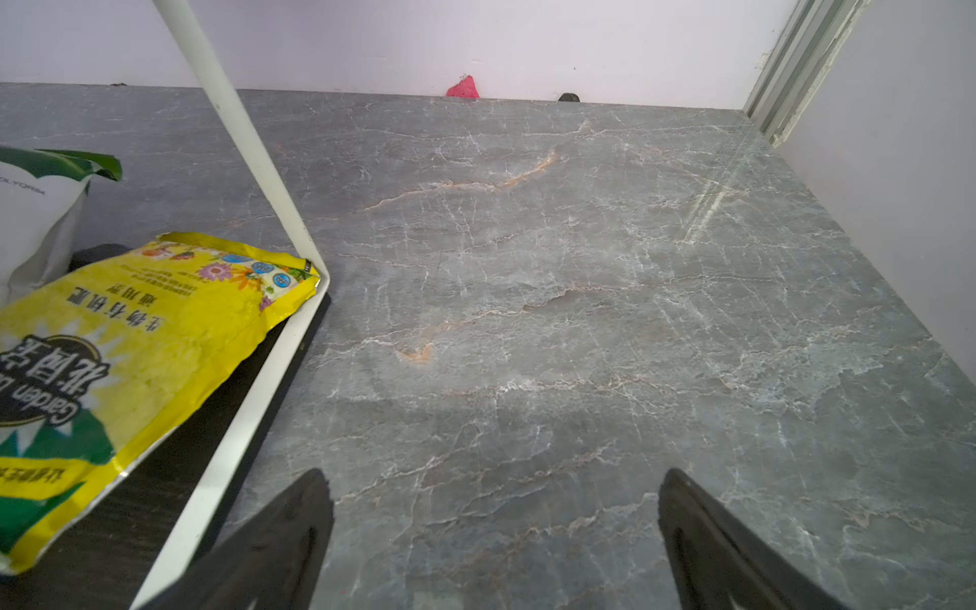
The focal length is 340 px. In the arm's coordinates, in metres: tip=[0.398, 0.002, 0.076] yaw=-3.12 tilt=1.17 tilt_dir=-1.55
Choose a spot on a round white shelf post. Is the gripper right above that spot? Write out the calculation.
Round white shelf post: pixel (233, 121)
Where the gripper would land: (492, 531)
Error right in the picture: about -0.104 m
Error up in the picture: about 0.112 m
Picture right, in the arm's axes = (cos(yaw), sin(yaw)) = (cos(-3.12), sin(-3.12)) = (-1.000, -0.022)
Picture up, in the arm's axes = (-sin(yaw), cos(yaw)) = (0.022, -1.000)
Move = error right * picture right + error up * picture up = -0.104 * (-1.000, -0.022) + 0.112 * (0.022, -1.000) = (0.106, -0.110) m
New position = tip + move = (0.398, 0.002) + (0.106, -0.110) = (0.504, -0.108) m
Distance to move = sqrt(0.106^2 + (-0.110)^2) = 0.153 m
Lined up (within 0.02 m)? 0.153 >= 0.02, so no
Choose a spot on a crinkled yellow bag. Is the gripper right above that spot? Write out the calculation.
Crinkled yellow bag: pixel (132, 343)
Where the gripper would land: (492, 531)
Error right in the picture: about -0.152 m
Error up in the picture: about 0.055 m
Picture right, in the arm's axes = (cos(yaw), sin(yaw)) = (cos(-3.12), sin(-3.12)) = (-1.000, -0.022)
Picture up, in the arm's axes = (-sin(yaw), cos(yaw)) = (0.022, -1.000)
Move = error right * picture right + error up * picture up = -0.152 * (-1.000, -0.022) + 0.055 * (0.022, -1.000) = (0.153, -0.052) m
New position = tip + move = (0.398, 0.002) + (0.153, -0.052) = (0.551, -0.050) m
Distance to move = sqrt(0.153^2 + (-0.052)^2) = 0.162 m
Lined up (within 0.02 m)? 0.162 >= 0.02, so no
